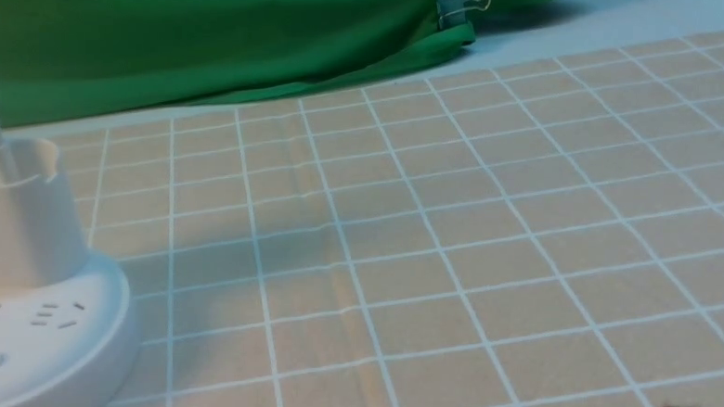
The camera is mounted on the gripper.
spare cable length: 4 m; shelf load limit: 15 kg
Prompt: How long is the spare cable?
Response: The spare cable is 4 m long.

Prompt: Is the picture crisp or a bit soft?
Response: A bit soft and blurry

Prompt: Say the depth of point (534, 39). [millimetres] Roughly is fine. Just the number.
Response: 677

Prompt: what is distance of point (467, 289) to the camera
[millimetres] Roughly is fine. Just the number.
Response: 418

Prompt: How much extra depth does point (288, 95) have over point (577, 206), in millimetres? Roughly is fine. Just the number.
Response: 142

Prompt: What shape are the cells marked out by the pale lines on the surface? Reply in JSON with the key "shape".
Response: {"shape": "rectangular"}

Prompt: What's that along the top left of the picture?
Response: It looks like a piece of green cloth.

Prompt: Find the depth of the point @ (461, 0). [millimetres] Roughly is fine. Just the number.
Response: 636

